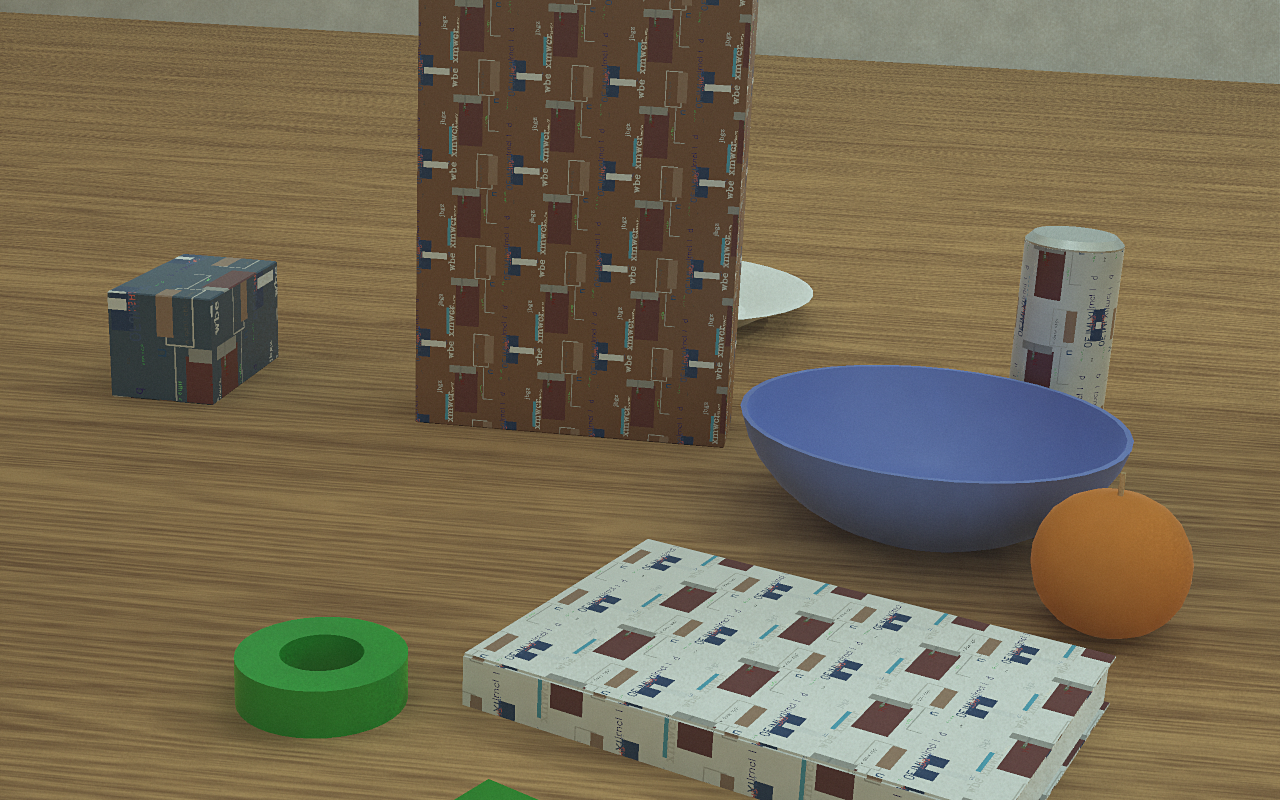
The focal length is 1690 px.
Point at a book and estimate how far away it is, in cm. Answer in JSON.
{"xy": [790, 684], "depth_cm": 62.9}
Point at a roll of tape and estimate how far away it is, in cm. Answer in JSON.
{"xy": [321, 694], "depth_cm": 61.2}
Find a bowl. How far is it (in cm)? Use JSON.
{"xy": [931, 443], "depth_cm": 92.5}
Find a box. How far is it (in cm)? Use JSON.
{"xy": [193, 328], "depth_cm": 98.0}
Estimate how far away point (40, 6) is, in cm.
343.4
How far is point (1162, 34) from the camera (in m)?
3.23
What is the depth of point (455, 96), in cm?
92.2
